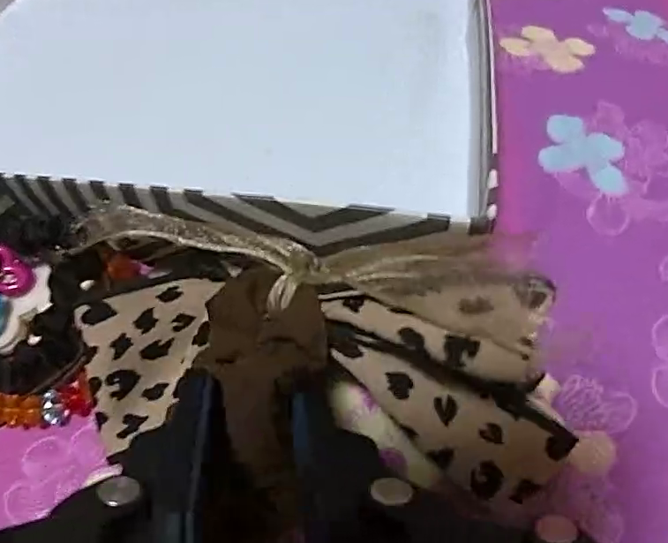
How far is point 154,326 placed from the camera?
0.457 ft

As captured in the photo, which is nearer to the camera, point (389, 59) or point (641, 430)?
point (641, 430)

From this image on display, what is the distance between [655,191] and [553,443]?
4.33 inches

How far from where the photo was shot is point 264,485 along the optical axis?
0.108 m

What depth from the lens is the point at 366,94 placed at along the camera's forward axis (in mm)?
206

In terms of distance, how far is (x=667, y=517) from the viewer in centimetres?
11.1

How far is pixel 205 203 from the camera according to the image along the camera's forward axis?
13.5 centimetres

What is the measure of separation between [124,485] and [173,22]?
249 mm

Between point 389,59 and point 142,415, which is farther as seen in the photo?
point 389,59

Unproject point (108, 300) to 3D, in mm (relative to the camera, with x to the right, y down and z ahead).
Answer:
(-64, 9, 145)

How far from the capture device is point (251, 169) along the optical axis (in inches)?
7.37

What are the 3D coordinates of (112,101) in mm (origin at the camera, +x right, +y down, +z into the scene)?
(-98, -77, 220)

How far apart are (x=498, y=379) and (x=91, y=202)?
11.9 centimetres

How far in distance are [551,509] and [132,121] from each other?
20.7 centimetres

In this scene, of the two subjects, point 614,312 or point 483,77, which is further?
point 483,77

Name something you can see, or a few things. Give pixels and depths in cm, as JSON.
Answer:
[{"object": "ruffled brown scrunchie", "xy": [265, 329], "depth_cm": 12.4}]

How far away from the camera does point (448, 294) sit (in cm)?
12.4

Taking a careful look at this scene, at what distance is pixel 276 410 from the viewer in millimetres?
113
